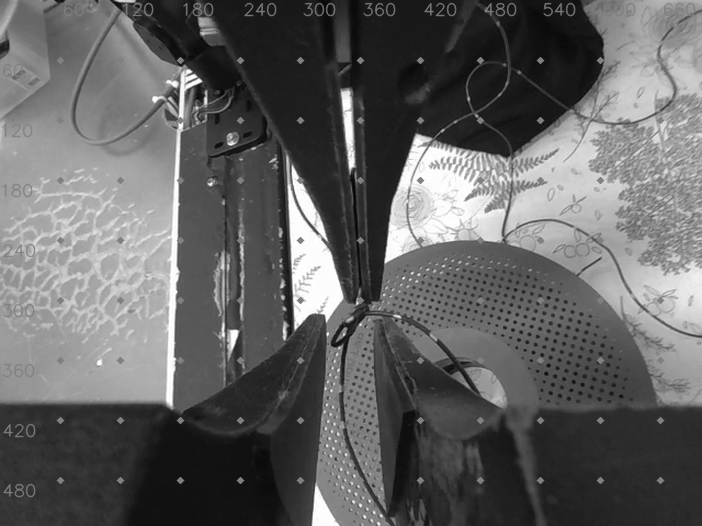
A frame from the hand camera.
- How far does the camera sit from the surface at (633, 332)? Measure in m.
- 0.303 m, roughly.
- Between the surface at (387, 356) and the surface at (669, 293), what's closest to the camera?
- The surface at (387, 356).
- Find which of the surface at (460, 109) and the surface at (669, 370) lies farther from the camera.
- The surface at (460, 109), I'd say.
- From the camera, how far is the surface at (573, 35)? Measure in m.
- Approximately 0.349 m.
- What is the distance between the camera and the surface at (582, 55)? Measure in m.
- It's about 0.350 m away.
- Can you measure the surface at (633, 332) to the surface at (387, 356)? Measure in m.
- Somewhere around 0.263 m.
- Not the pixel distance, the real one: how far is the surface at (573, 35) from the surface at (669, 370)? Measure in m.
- They're about 0.245 m apart.
